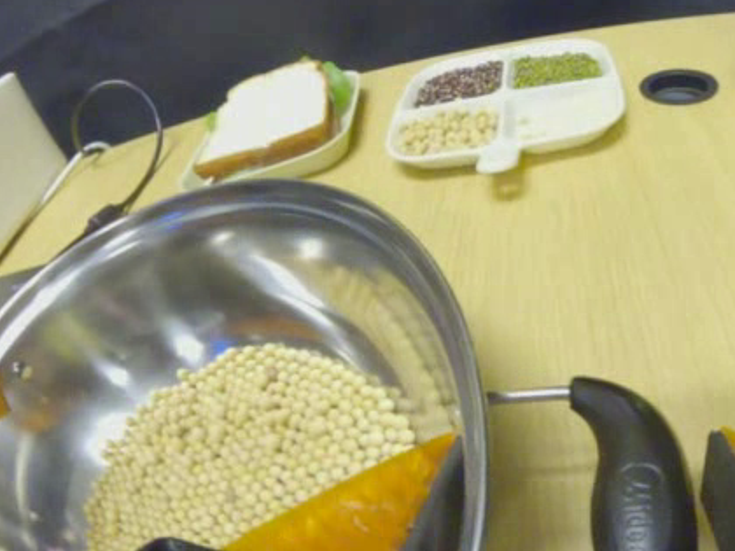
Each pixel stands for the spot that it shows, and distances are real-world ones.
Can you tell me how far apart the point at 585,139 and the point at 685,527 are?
270mm

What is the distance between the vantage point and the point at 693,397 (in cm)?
17.3

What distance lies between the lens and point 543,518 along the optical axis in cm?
16.7

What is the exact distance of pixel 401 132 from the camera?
14.90 inches

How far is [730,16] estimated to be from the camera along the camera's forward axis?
0.40 meters

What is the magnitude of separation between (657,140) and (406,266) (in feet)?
0.72

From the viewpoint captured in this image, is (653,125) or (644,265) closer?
(644,265)

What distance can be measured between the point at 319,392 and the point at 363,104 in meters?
0.33

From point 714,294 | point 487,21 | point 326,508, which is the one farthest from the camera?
point 487,21

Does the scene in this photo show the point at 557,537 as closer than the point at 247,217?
Yes

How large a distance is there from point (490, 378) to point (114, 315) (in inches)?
7.35

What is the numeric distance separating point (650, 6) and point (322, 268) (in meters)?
0.56

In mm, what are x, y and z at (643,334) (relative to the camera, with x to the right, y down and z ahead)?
(107, 29, 203)

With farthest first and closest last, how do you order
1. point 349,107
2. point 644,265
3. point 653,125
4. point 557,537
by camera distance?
point 349,107, point 653,125, point 644,265, point 557,537

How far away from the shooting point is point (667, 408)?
0.17m

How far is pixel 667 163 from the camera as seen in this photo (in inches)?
10.82

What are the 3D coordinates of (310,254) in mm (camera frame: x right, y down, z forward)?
(-23, -9, 223)

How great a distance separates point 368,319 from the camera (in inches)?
8.22

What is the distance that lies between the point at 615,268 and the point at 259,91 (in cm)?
35.7

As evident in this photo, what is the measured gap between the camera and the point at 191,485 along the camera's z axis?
0.22 meters

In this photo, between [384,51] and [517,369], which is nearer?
[517,369]

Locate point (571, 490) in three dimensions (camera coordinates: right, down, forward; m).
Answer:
(0.062, 0.084, 0.170)

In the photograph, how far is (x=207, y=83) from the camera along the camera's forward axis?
2.233 ft
